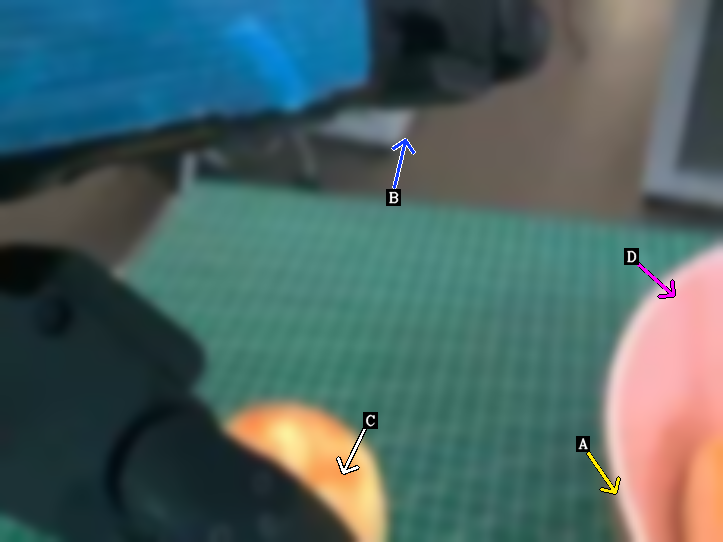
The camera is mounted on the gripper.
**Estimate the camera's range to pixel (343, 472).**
Close to 10.3 inches.

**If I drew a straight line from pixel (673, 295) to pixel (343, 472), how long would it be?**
It comes to 4.7 inches.

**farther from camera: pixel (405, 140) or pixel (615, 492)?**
That's pixel (405, 140).

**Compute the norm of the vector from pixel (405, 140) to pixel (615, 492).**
They're about 66.9 inches apart.

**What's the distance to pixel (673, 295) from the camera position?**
The depth is 9.4 inches.

